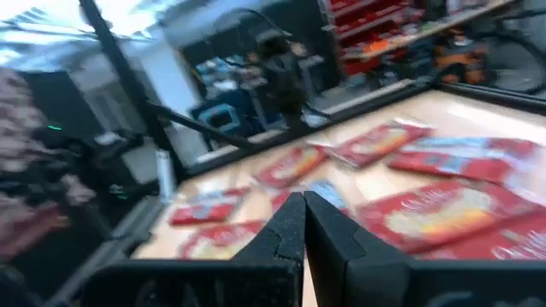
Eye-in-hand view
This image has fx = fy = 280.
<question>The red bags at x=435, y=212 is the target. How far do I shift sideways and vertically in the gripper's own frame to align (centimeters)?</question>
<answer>Right by 16.6 cm, then down by 10.8 cm.</answer>
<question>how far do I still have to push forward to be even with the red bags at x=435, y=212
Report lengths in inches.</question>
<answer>About 6.4 in.</answer>
